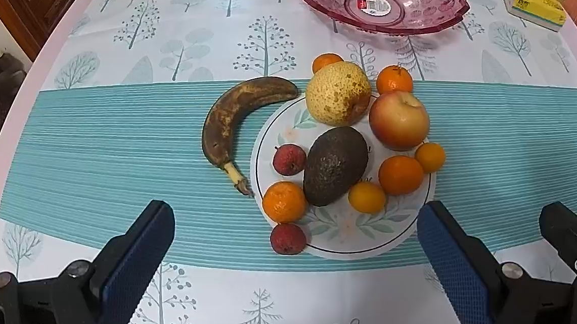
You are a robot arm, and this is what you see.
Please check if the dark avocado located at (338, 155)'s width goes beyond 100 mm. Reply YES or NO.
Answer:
NO
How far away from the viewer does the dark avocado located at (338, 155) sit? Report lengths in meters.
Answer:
0.286 m
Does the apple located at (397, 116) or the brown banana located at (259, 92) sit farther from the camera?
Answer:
The brown banana
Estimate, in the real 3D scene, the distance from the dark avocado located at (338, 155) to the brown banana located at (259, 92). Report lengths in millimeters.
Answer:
124 mm
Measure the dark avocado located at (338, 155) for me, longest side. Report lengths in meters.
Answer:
0.077 m
